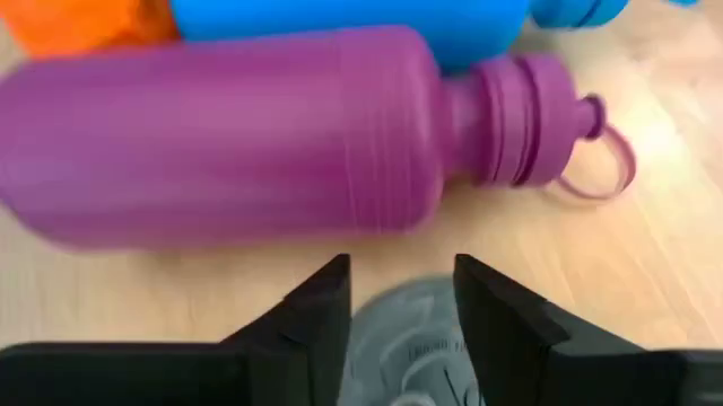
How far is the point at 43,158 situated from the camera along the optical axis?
0.110 meters

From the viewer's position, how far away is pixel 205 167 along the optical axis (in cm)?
11.3

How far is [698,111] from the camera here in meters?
0.187

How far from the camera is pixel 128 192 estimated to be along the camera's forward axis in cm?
11.6

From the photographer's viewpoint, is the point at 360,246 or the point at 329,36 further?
the point at 360,246

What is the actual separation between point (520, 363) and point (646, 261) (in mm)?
136

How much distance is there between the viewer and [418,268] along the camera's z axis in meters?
0.164

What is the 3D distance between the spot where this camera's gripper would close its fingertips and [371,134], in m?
0.042

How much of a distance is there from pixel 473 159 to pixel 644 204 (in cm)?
10.4

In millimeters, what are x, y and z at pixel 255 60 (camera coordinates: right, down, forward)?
(-36, -48, 120)

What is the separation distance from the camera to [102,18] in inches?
5.63

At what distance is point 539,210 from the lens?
17.2 cm

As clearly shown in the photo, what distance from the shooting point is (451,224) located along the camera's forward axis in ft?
0.561

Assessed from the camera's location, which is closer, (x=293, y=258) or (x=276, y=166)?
(x=276, y=166)

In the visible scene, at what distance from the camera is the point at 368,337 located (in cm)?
14.5

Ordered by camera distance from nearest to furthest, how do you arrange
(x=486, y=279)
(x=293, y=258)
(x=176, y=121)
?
(x=486, y=279) < (x=176, y=121) < (x=293, y=258)

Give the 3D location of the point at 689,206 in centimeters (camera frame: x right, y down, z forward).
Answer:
(15.3, 0.1, 17.0)

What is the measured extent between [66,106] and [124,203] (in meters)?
0.034

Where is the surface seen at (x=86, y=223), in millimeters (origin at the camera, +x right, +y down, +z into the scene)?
(-93, 6, 120)

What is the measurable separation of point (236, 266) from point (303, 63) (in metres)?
0.097

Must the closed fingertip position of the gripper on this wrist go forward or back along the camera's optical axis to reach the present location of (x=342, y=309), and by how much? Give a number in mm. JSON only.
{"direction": "back", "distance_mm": 25}

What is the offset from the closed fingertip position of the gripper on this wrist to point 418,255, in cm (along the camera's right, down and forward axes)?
(1.4, 0.3, 5.7)

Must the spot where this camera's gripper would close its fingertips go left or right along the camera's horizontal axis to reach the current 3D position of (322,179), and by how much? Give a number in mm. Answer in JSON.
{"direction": "left", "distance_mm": 24}

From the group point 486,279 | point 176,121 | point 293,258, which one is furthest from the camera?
point 293,258

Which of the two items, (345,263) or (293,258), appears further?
(293,258)

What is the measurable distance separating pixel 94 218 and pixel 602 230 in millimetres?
205

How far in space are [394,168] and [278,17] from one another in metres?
0.083
